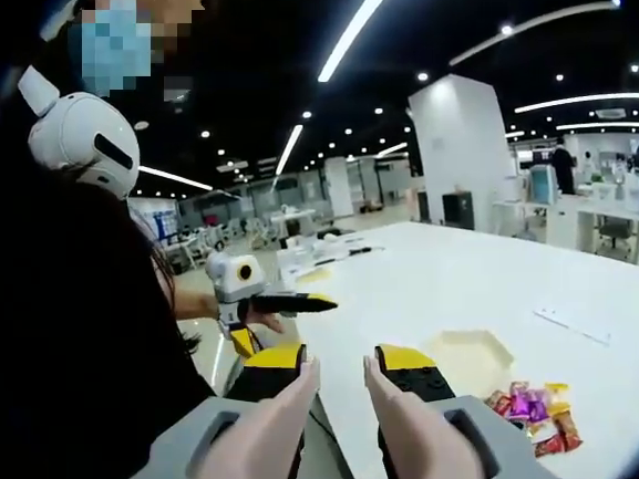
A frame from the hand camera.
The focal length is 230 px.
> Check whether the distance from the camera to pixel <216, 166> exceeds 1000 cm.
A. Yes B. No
B.
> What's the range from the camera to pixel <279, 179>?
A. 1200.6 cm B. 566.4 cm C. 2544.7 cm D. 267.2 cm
B.
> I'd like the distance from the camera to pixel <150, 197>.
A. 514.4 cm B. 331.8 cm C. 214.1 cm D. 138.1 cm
A.
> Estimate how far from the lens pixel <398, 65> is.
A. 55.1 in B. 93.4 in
B.
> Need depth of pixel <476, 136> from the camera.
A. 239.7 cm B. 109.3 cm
A.
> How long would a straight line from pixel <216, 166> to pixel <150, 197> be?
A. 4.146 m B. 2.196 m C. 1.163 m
B.
